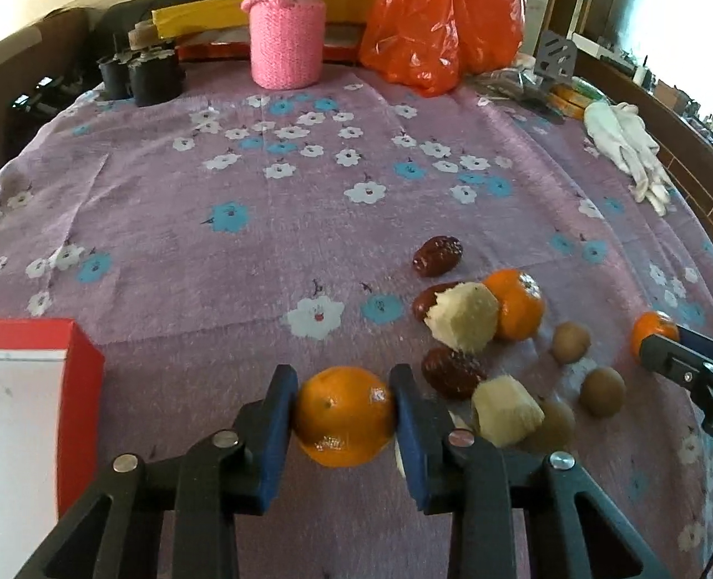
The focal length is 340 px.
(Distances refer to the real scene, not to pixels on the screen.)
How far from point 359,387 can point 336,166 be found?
171mm

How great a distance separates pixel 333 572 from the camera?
0.090 metres

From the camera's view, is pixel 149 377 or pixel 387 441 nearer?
pixel 387 441

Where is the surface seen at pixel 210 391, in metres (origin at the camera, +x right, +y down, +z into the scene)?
(-0.059, 0.042, 0.126)

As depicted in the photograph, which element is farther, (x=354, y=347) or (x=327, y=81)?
(x=327, y=81)

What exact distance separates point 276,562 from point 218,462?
6.3cm

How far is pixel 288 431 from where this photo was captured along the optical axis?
0.315 ft

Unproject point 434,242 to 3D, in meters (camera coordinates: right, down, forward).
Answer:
(0.040, -0.024, 0.173)

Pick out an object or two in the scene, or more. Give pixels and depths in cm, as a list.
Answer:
- red box [76,366]: 9.4 cm
- pink flask [288,33]: 25.8 cm

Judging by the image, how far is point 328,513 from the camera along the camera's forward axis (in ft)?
0.341

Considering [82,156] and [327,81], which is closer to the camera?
[82,156]

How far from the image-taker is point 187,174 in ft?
0.682

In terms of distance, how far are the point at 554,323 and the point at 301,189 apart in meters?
0.172

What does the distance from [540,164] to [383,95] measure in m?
0.172

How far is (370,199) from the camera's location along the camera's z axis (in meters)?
0.209

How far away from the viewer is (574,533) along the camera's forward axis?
1.67 inches

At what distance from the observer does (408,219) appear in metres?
0.202

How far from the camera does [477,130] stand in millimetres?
293
